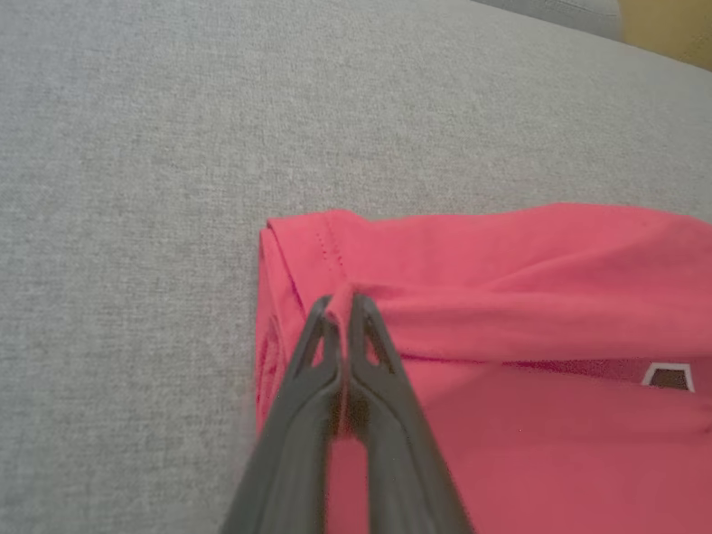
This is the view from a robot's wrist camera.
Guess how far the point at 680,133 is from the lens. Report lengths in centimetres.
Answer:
28.3 centimeters
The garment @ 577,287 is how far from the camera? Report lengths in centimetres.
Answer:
16.1 centimeters
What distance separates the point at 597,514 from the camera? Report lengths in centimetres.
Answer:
13.4 centimeters
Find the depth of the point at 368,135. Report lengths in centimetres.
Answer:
19.3 centimeters
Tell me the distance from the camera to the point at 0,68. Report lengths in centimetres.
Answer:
16.1 centimeters
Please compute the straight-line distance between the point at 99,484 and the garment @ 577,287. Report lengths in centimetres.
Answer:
16.0 centimeters
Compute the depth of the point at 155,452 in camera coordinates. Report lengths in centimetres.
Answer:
11.2 centimeters
